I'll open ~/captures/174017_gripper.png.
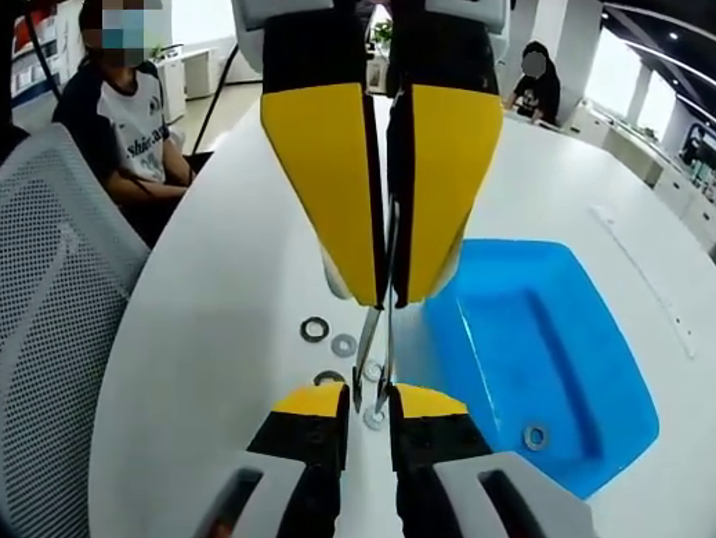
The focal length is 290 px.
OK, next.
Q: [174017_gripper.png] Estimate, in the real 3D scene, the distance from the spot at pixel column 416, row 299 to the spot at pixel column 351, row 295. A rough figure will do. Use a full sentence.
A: The Euclidean distance from the spot at pixel column 416, row 299 to the spot at pixel column 351, row 295 measures 14 mm.
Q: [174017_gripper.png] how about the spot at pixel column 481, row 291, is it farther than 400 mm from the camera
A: Nope
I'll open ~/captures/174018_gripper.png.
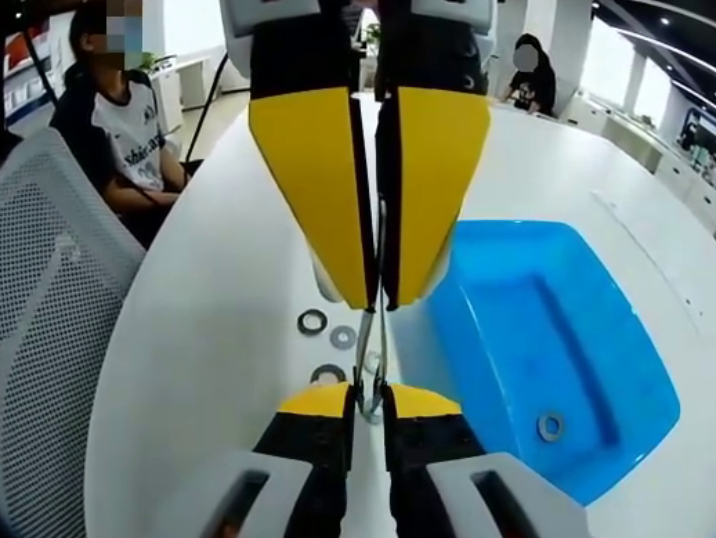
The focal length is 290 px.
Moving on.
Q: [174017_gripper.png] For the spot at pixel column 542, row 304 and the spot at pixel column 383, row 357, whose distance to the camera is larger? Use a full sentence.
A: Comparing how far the spot at pixel column 542, row 304 and the spot at pixel column 383, row 357 are from the camera, the farther is the spot at pixel column 542, row 304.
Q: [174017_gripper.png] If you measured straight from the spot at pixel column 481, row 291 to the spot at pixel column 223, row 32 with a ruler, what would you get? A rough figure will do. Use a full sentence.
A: Measured point to point, the spot at pixel column 481, row 291 and the spot at pixel column 223, row 32 are 4772 mm apart.
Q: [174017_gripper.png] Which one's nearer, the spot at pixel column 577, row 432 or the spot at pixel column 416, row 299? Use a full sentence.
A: Comparing how far the spot at pixel column 577, row 432 and the spot at pixel column 416, row 299 are from the camera, the nearer is the spot at pixel column 416, row 299.
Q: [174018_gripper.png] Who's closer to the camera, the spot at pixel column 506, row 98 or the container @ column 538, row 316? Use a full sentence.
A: Of the spot at pixel column 506, row 98 and the container @ column 538, row 316, nearest the camera position is the container @ column 538, row 316.
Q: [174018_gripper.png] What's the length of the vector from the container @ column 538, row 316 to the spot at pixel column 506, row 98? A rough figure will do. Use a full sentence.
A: As the crow flies, the container @ column 538, row 316 to the spot at pixel column 506, row 98 is 2348 mm.
